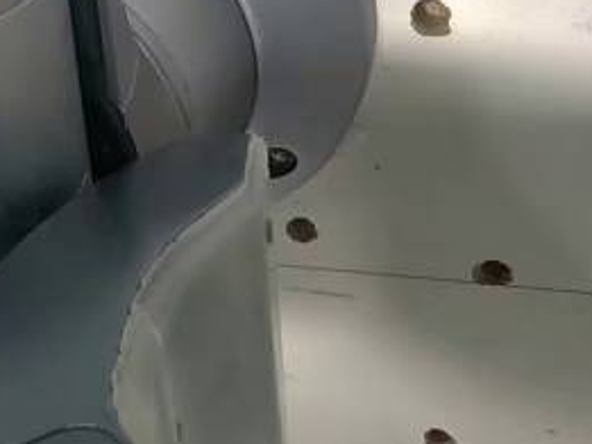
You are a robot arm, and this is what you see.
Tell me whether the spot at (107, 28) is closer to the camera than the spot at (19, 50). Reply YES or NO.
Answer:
NO.
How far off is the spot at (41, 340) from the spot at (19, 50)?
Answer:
4cm.
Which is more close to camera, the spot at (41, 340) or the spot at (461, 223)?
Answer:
The spot at (41, 340).
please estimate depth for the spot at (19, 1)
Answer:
10cm.
